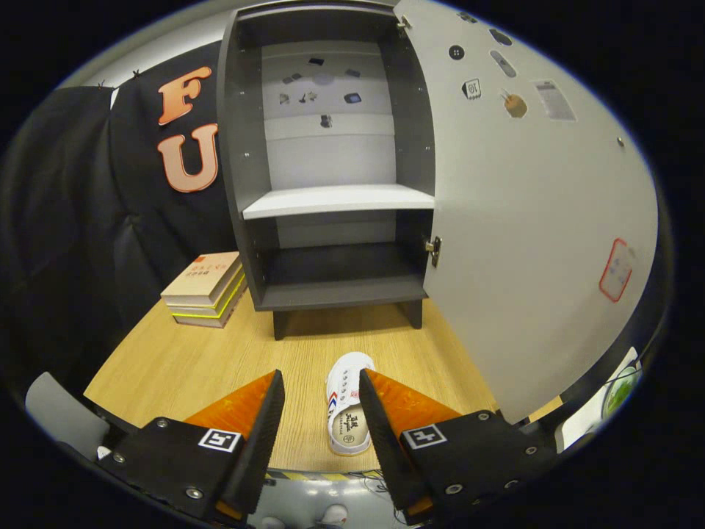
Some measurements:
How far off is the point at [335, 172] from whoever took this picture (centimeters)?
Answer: 60.3 cm
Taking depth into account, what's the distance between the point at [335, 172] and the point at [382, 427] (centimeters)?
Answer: 63.9 cm
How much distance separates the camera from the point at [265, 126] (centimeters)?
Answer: 51.3 cm
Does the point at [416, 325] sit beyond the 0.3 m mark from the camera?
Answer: Yep
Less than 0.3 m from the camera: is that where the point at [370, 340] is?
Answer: Nope
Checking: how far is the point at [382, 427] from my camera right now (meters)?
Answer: 0.081 m
